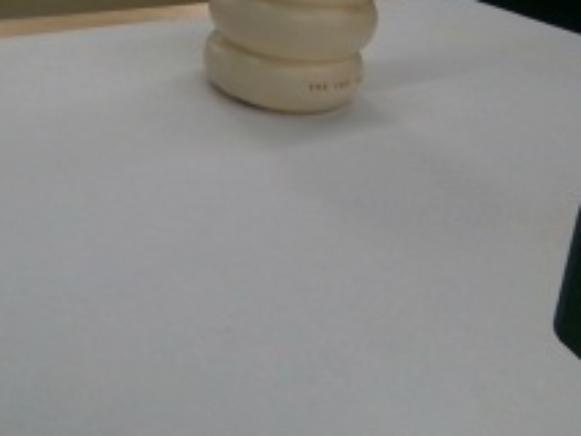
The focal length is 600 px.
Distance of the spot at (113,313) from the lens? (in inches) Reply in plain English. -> Roughly 7.8 inches.
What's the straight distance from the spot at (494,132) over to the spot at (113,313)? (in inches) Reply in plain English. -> I'd say 11.1 inches.
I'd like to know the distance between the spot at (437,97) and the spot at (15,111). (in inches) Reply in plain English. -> Just about 11.0 inches.
